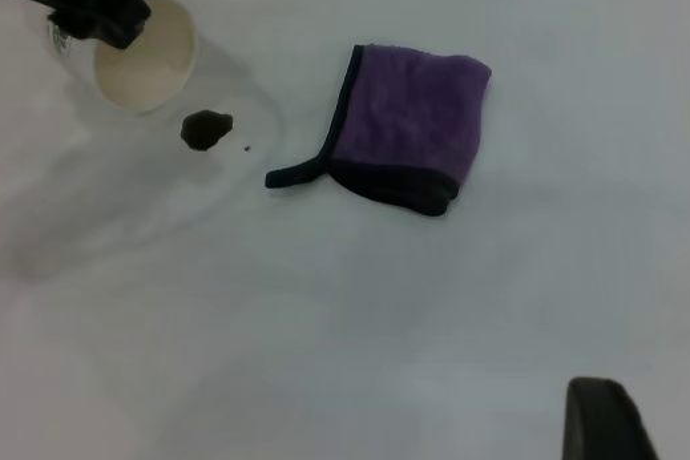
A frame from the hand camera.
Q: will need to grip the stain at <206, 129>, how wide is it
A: About 3.6cm.
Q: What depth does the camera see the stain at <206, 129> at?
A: It's roughly 61.1cm from the lens.
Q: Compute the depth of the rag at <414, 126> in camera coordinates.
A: Depth: 57.8cm.
